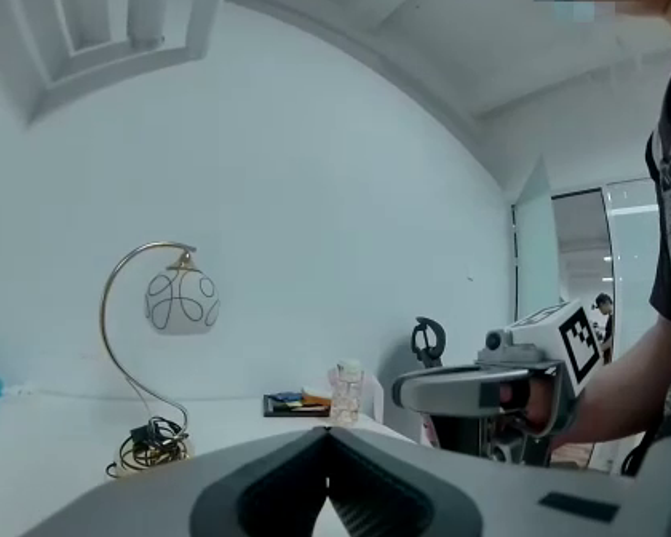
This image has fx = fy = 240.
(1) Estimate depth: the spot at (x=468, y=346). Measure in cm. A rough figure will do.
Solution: 147 centimetres, roughly.
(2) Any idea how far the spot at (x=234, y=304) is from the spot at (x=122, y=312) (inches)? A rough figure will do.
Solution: It comes to 13 inches.
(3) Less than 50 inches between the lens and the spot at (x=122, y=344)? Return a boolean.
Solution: True
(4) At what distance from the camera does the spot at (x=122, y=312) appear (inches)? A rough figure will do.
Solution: Around 21 inches.
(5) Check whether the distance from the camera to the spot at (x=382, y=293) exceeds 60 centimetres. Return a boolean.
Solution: True
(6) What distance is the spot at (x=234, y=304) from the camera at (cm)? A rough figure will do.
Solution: About 71 centimetres from the camera.
